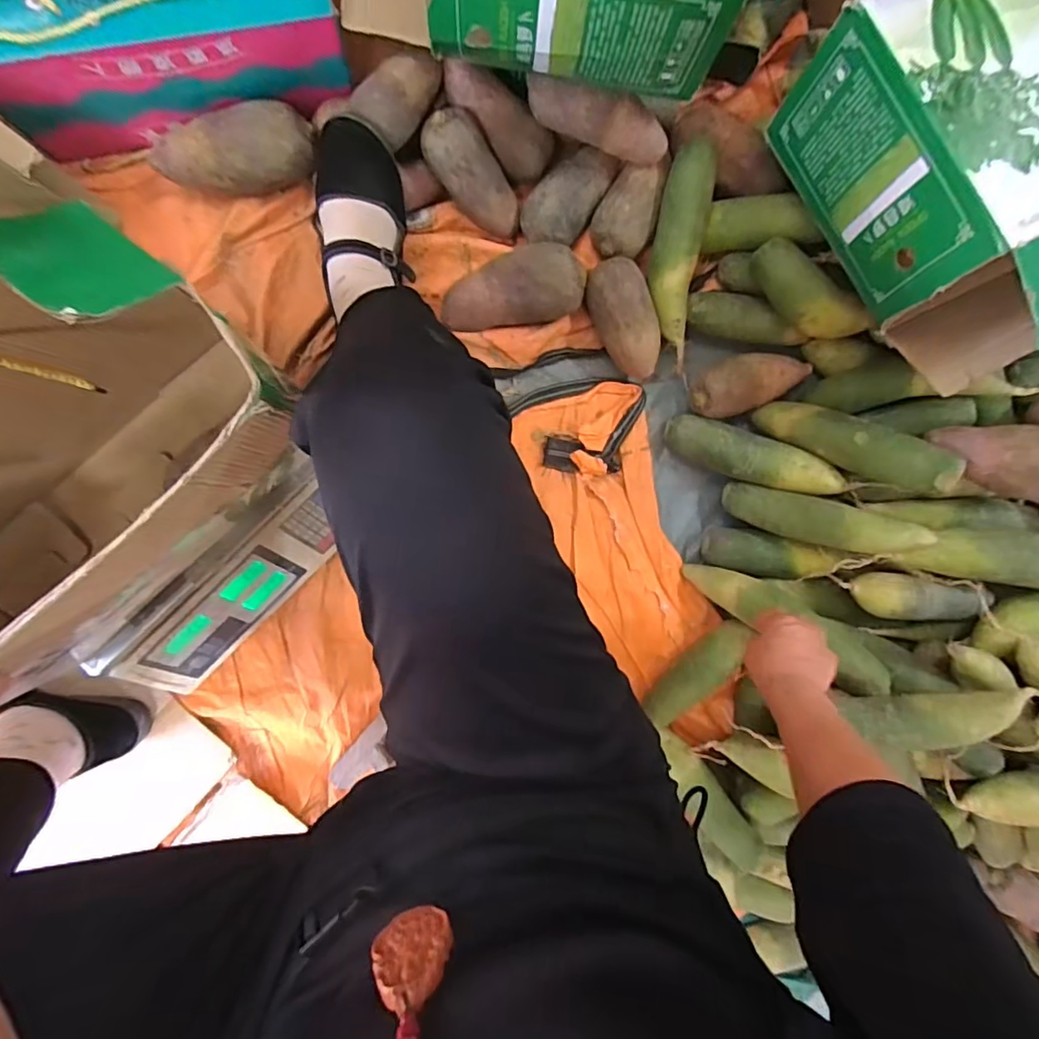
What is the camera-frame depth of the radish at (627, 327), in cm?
66.4
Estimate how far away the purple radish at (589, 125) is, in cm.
59.0
